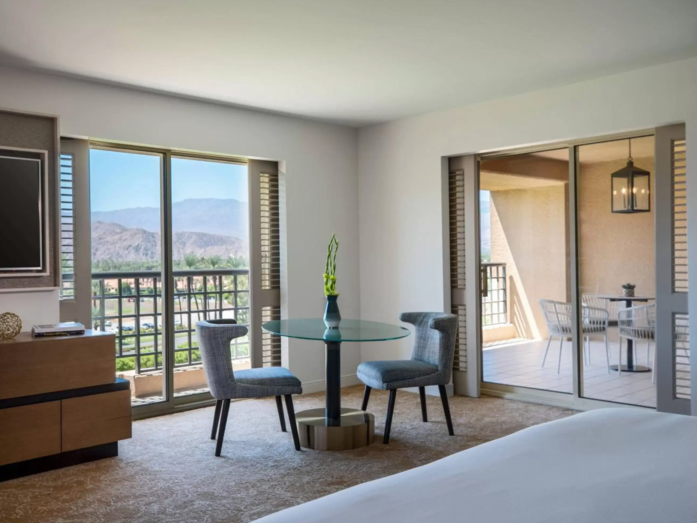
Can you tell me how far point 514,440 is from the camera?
204cm

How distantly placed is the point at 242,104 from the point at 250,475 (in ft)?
10.0

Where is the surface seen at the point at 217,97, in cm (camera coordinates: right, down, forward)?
(-105, -131, 497)

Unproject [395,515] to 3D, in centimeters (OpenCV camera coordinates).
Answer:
(11, 58, 144)

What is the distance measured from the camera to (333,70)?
4.30 m

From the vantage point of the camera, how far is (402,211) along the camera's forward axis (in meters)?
5.97

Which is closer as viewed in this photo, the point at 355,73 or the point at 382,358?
the point at 355,73

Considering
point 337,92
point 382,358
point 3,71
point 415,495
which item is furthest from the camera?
point 382,358

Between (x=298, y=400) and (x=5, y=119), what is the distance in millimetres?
3196

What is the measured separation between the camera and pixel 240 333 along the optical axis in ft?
13.0

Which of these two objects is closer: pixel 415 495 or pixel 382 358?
pixel 415 495

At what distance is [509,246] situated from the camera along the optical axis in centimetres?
551

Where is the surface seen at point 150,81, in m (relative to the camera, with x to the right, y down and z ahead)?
(-1.42, -1.30, 4.47)

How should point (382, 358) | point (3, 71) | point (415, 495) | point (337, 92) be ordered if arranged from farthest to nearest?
point (382, 358), point (337, 92), point (3, 71), point (415, 495)

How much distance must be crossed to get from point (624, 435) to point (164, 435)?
326 cm

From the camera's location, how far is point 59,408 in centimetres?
366

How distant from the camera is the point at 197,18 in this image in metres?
3.30

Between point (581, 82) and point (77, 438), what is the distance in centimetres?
429

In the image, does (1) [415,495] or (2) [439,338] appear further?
(2) [439,338]

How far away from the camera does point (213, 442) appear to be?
13.9ft

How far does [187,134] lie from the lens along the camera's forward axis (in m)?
5.06

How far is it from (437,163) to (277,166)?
1.47 metres

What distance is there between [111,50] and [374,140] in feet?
9.67
